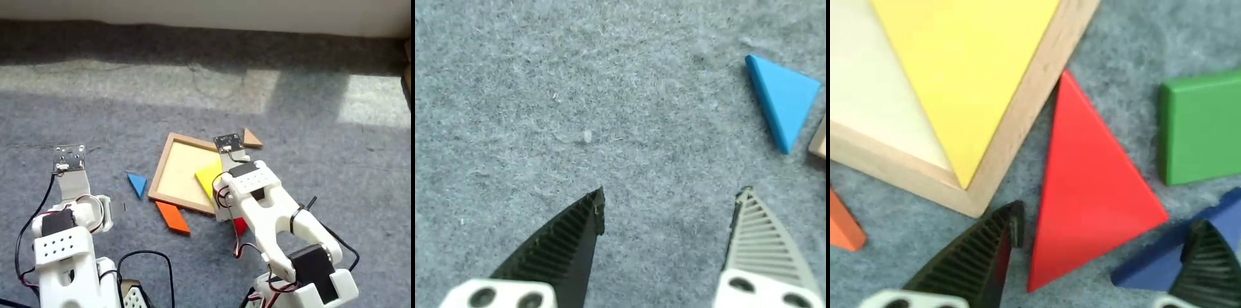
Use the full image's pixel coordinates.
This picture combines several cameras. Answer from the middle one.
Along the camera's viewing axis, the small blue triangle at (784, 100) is 5.0 in out.
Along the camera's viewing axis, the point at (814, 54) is 5.2 in out.
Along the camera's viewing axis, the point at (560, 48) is 5.6 in out.
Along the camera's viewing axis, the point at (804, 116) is 5.0 in out.
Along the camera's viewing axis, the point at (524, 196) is 5.9 in out.
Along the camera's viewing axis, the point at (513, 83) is 5.7 in out.
